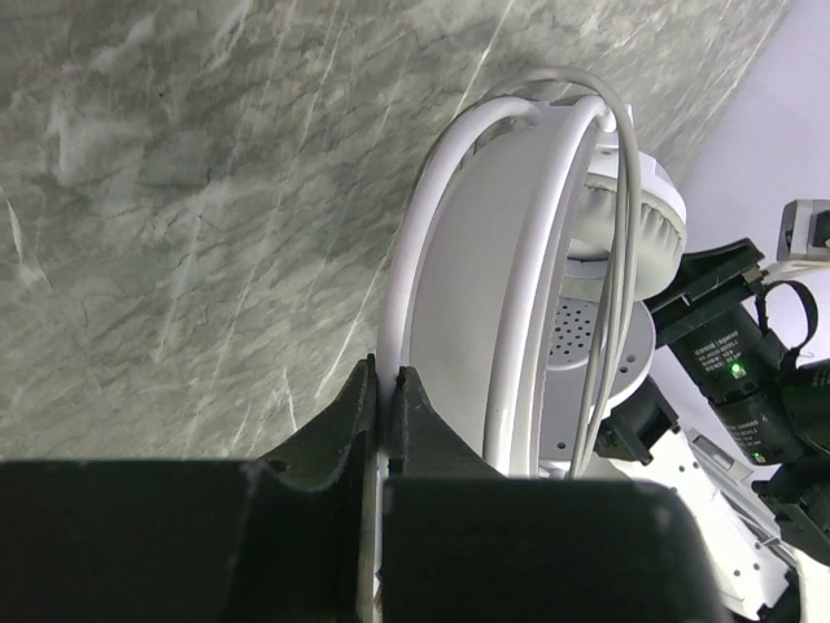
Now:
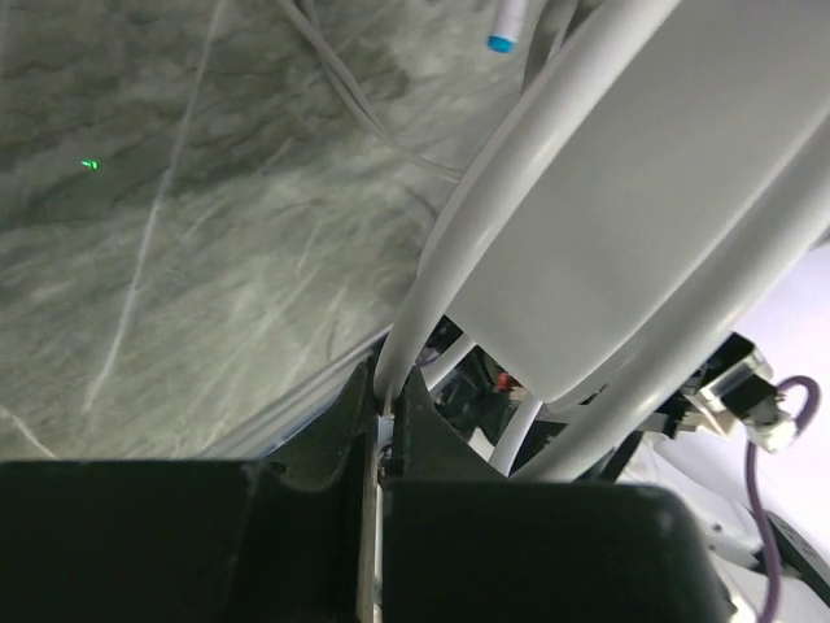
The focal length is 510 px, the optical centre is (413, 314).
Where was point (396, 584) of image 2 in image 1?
on the gripper
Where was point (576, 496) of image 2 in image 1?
on the gripper
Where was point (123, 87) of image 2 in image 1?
[377, 221]
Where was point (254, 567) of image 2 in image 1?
on the gripper
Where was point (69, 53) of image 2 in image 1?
[363, 212]
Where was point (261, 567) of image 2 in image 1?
on the gripper
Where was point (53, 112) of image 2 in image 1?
[351, 236]
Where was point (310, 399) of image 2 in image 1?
hidden
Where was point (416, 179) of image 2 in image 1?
hidden
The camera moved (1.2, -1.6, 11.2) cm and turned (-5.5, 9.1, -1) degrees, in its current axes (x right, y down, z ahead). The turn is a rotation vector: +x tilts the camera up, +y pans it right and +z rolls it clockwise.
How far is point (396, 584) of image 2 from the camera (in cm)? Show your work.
Same point in image 1: it moves with the camera, so can't triangulate
Estimated depth ≈ 2.9 cm
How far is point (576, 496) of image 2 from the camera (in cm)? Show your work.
Same point in image 1: it moves with the camera, so can't triangulate
Estimated depth ≈ 3.2 cm
